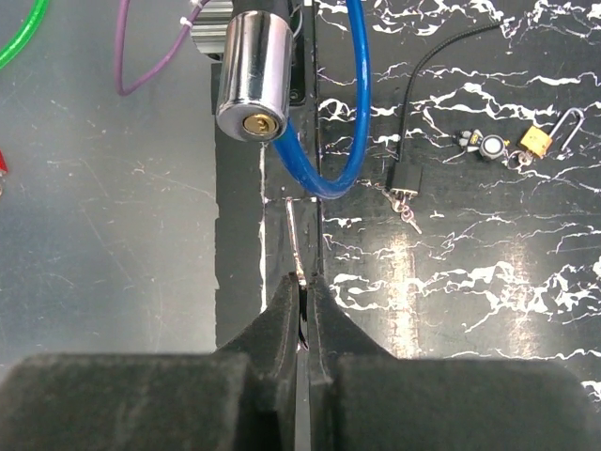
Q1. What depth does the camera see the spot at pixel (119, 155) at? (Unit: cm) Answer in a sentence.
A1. Relative to the camera, the spot at pixel (119, 155) sits at a depth of 48.3 cm.

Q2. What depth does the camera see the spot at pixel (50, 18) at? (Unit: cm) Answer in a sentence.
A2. Relative to the camera, the spot at pixel (50, 18) sits at a depth of 50.4 cm.

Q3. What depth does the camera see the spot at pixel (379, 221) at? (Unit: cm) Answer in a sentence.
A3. Relative to the camera, the spot at pixel (379, 221) sits at a depth of 46.5 cm.

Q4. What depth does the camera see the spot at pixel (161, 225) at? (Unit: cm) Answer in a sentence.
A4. Relative to the camera, the spot at pixel (161, 225) sits at a depth of 47.2 cm.

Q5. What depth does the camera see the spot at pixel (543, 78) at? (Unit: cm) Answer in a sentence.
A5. Relative to the camera, the spot at pixel (543, 78) sits at a depth of 47.7 cm.

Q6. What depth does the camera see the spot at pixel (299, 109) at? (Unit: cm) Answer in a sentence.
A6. Relative to the camera, the spot at pixel (299, 109) sits at a depth of 48.5 cm.

